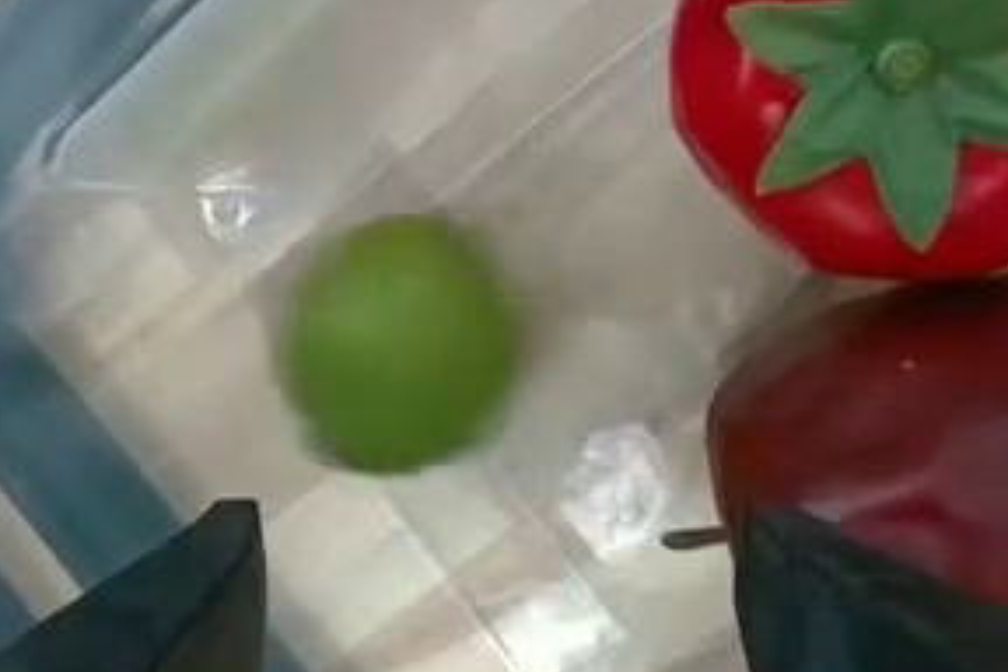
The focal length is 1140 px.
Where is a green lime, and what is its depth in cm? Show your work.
Position in the image: (400, 341)
Edge pixels: (369, 221), (430, 465)
Apparent span = √((430 − 369)² + (465 − 221)²) = 252 px
Actual span ≈ 5.0 cm
Depth = focal length × actual span ÷ apparent span = 1140 × 5.0 ÷ 252 = 22.6 cm
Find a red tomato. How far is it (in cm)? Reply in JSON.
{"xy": [918, 40], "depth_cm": 15.0}
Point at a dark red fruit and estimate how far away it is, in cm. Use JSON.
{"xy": [981, 439], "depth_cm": 15.7}
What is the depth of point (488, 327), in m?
0.219
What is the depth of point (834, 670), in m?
0.086
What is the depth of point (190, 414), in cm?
27.1
